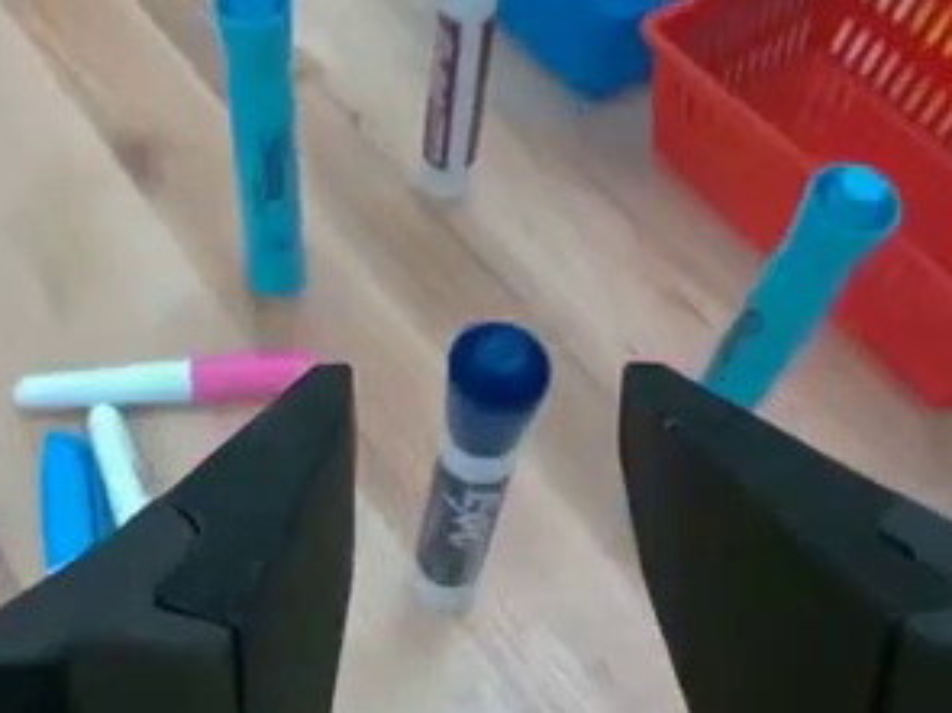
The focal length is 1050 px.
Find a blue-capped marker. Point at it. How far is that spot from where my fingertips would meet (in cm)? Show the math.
Where the fingertips would meet: at (488, 395), depth ~ 10.9 cm
Blue-capped marker: at (847, 217), depth ~ 20.9 cm
Ahead = object depth - fingertip depth = 20.9 - 10.9 = 10.0 cm
Right of the fingertips ~ 8.2 cm
Down from the fingertips ~ -1.8 cm
Distance = sqrt(ahead**2 + right**2 + down**2) = sqrt(10.0**2 + 8.2**2 + (-1.8)**2) = 13.1 cm
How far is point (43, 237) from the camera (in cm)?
33.8
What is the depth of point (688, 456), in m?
0.086
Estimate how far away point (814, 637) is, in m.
0.068
